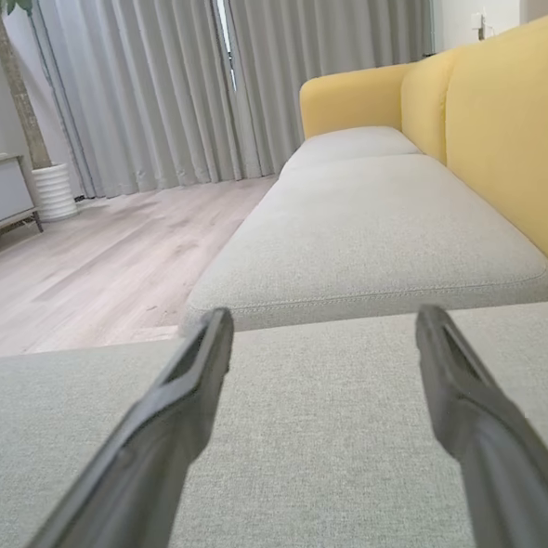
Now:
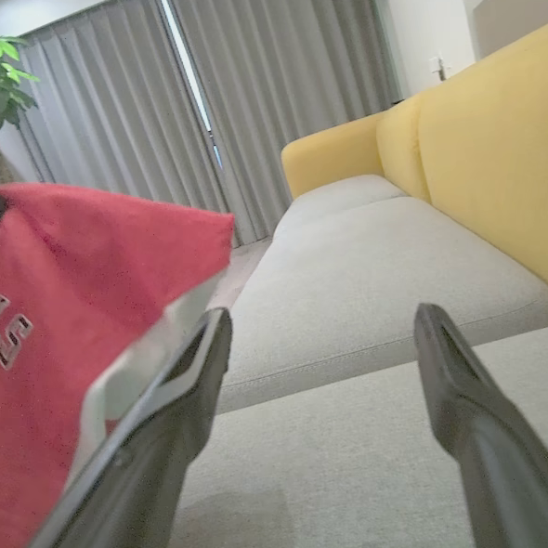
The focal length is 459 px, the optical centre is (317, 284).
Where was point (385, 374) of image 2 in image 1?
[383, 321]
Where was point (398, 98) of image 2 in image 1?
[431, 51]
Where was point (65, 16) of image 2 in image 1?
out of view
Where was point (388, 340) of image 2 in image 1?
[388, 290]
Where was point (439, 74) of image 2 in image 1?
[478, 32]
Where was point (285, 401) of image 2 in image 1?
[281, 331]
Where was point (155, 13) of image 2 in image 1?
out of view
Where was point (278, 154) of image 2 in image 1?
[296, 88]
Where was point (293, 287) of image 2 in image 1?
[298, 225]
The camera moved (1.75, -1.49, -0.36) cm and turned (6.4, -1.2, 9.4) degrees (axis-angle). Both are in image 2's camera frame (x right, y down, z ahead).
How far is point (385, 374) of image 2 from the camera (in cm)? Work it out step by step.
Match in image 1: (383, 321)
Lens distortion: small
Without the rotation = (383, 321) rotated by (-6.4, 1.2, -9.4) degrees = (403, 361)
Parallax in x = 403 - 385 = 18 px
Pixels from centre = 403 - 317 = 86 px
Depth = (focal length × move right - pixels from centre × move ahead) / parallax = (459 × 1.75 - 86 × (-0.36)) / 18 = (803.25 - (-30.96)) / 18 = 834.21 / 18 = 46.3 cm
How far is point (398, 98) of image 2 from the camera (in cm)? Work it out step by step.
Match in image 1: (431, 51)
Lens distortion: small
Without the rotation = (431, 51) rotated by (-6.4, 1.2, -9.4) degrees = (401, 96)
Parallax in x = 401 - 398 = 3 px, too small to triangulate
Depth ≈ 343.5 cm
